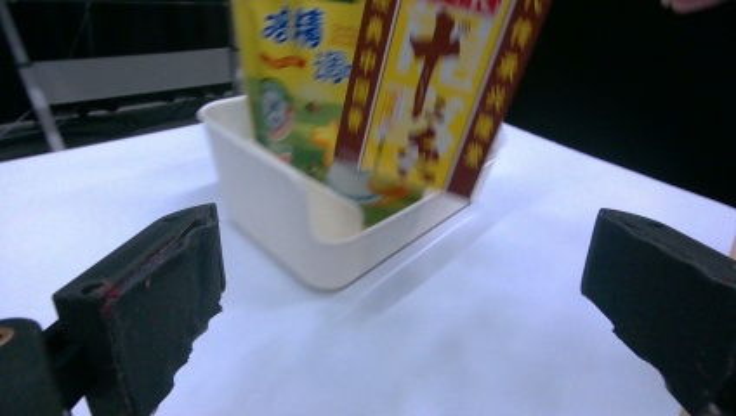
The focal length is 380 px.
Prompt: Measure the straight-line distance from point (x=346, y=151) to the box at (x=434, y=89). [inches]
Response: approx. 1.8 inches

Prompt: Say the depth of the box at (x=434, y=89). [inches]
Response: approx. 5.5 inches

Prompt: Distance from camera to point (x=75, y=127) minus distance to the tub at (x=287, y=215): what is it (inches)?
Response: approx. 58.3 inches

Prompt: Is the camera more than 7 inches away from point (x=521, y=354)?
Response: yes

Prompt: Looking at this photo, what's the depth of point (x=346, y=151) (inches)?
Response: approx. 6.4 inches

Prompt: Which of point (x=497, y=259) or point (x=299, y=148) is the shorter distance from the camera?
Response: point (x=299, y=148)

